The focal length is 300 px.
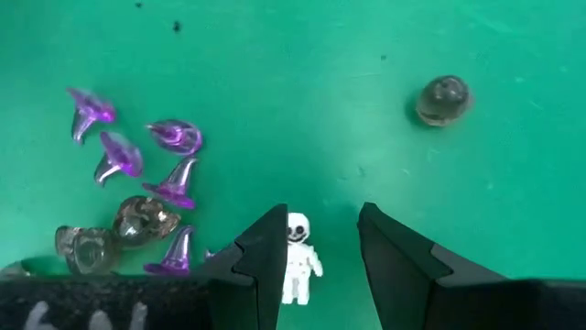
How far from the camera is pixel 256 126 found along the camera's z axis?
12.9cm

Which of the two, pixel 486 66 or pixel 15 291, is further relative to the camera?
pixel 486 66

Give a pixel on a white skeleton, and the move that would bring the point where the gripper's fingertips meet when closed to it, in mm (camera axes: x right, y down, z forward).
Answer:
[298,257], offset (-8, 18, 11)

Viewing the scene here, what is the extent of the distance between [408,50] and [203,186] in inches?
4.19

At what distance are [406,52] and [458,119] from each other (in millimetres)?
36

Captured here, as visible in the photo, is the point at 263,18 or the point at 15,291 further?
the point at 263,18

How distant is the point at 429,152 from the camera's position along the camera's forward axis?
0.124 m

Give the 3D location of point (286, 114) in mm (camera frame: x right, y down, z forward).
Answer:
(-3, -23, 129)

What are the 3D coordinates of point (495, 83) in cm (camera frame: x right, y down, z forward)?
(8.7, -3.5, 12.6)

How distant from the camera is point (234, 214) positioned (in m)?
0.126

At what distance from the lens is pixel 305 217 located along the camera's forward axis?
12.4cm

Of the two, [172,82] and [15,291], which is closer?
[15,291]

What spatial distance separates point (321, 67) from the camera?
0.425 ft

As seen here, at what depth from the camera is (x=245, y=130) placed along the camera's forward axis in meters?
0.129

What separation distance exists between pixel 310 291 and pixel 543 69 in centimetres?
13.6

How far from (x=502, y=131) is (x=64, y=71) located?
196 mm

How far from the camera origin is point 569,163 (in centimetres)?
12.2

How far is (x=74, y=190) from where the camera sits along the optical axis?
130mm
